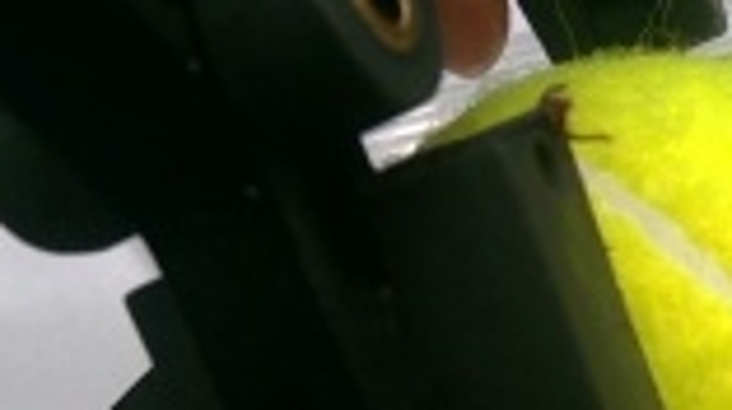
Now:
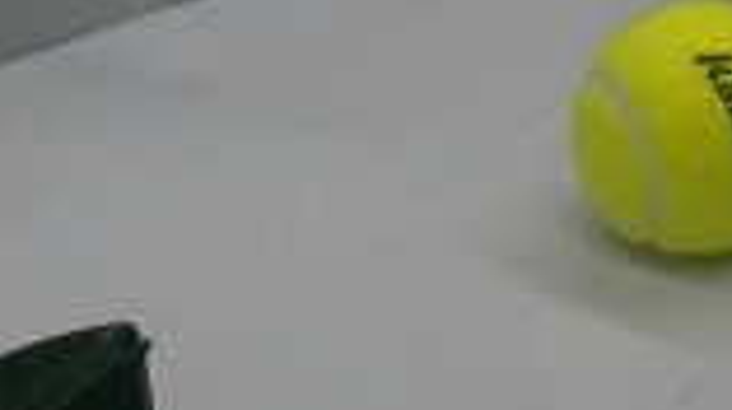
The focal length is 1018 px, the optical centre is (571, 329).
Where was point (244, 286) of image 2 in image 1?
out of view
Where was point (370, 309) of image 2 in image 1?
out of view
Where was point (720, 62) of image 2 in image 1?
out of view
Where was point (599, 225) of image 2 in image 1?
out of view
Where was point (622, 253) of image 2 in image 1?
out of view
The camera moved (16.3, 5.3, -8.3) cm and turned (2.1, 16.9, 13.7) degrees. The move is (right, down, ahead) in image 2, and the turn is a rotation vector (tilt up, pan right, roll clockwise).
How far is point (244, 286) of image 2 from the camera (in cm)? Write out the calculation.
In image 1: out of view, so can't triangulate
Depth ≈ 26.9 cm
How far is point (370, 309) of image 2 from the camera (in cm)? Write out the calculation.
In image 1: out of view, so can't triangulate
Depth ≈ 26.0 cm
